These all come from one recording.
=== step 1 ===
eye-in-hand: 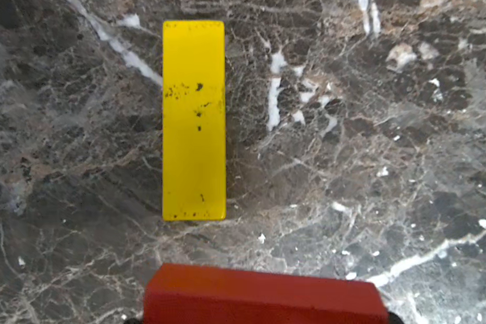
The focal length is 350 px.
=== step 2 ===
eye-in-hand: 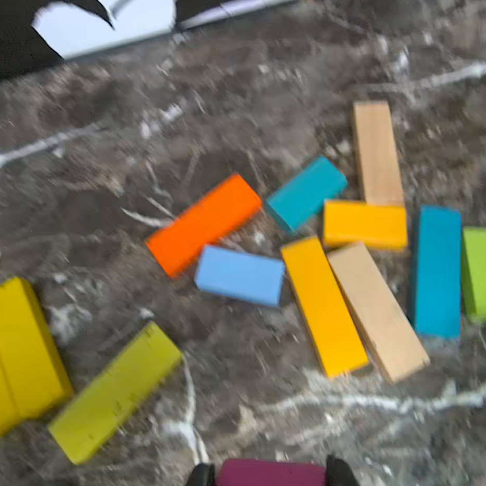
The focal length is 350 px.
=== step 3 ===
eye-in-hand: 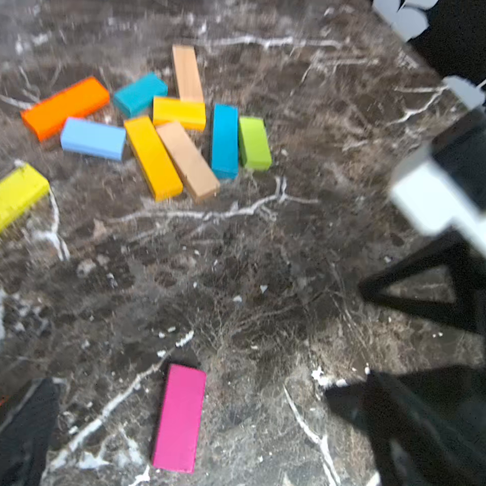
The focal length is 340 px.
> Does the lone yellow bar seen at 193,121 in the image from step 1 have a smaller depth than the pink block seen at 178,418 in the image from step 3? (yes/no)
yes
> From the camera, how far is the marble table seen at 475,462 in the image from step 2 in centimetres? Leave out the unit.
22
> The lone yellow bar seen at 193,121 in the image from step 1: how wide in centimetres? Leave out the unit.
3
